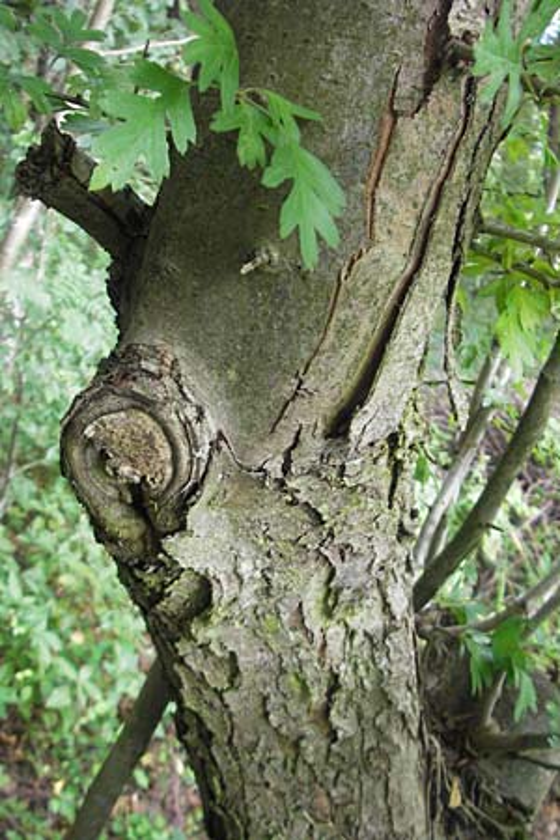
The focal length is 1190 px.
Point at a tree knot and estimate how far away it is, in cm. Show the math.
Location: (135, 450)
Endpoints: (131, 559), (140, 346)
Apparent span = √((140 - 131)² + (559 - 346)²) = 213 px
True span ≈ 8.8 cm
Depth = focal length · true span / apparent span = 1190 · 8.8 / 213 = 49.2 cm
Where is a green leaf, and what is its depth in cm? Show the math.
Location: (305, 198)
Endpoints: (288, 142), (316, 264)
Apparent span = √((316 - 288)² + (264 - 142)²) = 125 px
True span ≈ 4.6 cm
Depth = focal length · true span / apparent span = 1190 · 4.6 / 125 = 43.8 cm
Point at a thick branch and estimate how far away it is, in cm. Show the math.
Location: (73, 195)
Endpoints: (30, 150), (133, 238)
Apparent span = √((133 - 30)² + (238 - 150)²) = 135 px
True span ≈ 5.9 cm
Depth = focal length · true span / apparent span = 1190 · 5.9 / 135 = 52.0 cm
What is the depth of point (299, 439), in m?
0.520
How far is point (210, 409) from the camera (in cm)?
50.3
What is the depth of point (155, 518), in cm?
50.5
